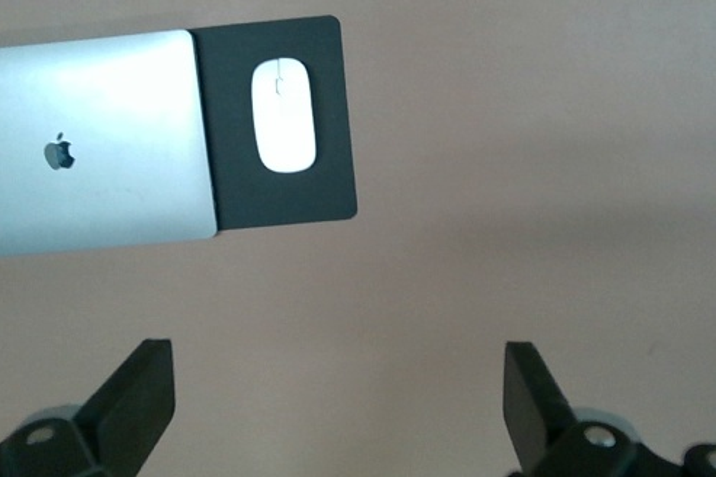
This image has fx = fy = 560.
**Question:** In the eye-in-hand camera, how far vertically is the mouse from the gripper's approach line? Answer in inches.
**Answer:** It's 2.8 inches up.

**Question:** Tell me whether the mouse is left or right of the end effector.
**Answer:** left

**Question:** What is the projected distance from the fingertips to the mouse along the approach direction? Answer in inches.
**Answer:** Something like 15.9 inches.

